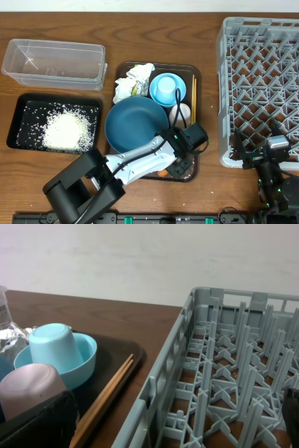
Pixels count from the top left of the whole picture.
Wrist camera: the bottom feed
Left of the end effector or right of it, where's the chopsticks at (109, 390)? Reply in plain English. With the gripper as reference, the chopsticks at (109, 390) sits to the left.
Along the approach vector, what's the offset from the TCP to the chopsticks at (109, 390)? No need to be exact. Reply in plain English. To be level with the chopsticks at (109, 390), the gripper must still advance 17 centimetres.
